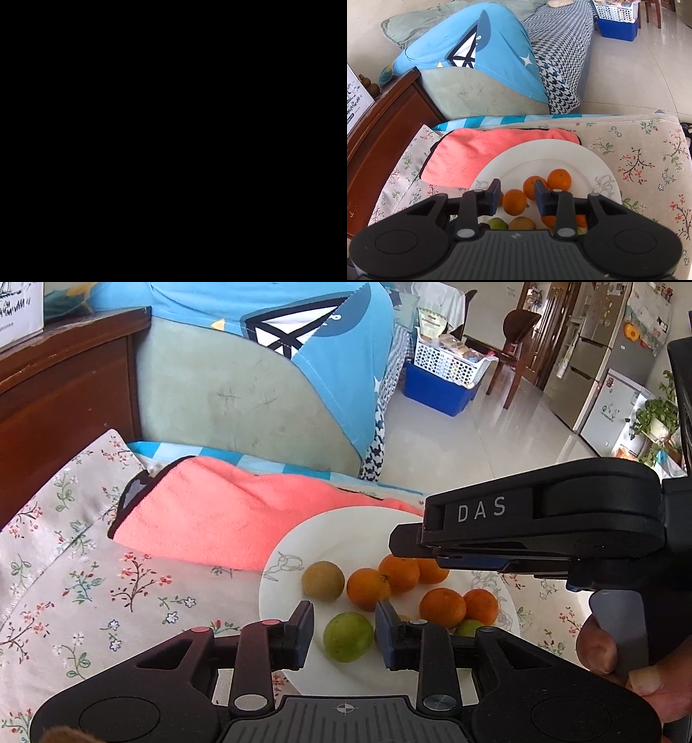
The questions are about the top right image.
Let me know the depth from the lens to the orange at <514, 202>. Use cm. 18.3 cm
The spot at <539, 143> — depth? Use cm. 25.6 cm
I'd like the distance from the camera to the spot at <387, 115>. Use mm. 321 mm
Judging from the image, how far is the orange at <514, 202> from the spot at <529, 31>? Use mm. 748 mm
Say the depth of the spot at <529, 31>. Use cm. 66.7 cm
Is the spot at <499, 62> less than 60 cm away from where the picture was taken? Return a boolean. true
